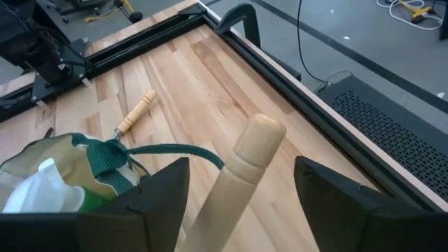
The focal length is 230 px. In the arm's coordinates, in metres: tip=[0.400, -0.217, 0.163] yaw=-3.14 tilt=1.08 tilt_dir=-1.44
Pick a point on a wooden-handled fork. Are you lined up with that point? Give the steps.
Wooden-handled fork: pixel (241, 168)
Spot straight below the gripper: (244, 165)
Offset right in the image ≈ 0.001 m
Offset up in the image ≈ -0.008 m
Image right, in the arm's axes = (cos(yaw), sin(yaw)) = (cos(-3.14), sin(-3.14)) = (-1.000, -0.002)
Image up, in the arm's axes = (-sin(yaw), cos(yaw)) = (0.002, -1.000)
Move = offset right × image right + offset up × image up = 0.001 × (-1.000, -0.002) + (-0.008) × (0.002, -1.000) = (-0.001, 0.008) m
Target = tip + move = (0.400, -0.217) + (-0.001, 0.008) = (0.399, -0.209) m
Distance to move = √((-0.001)² + 0.008²) = 0.008 m
Lined up (within 0.02 m)? 0.008 < 0.02, so yes
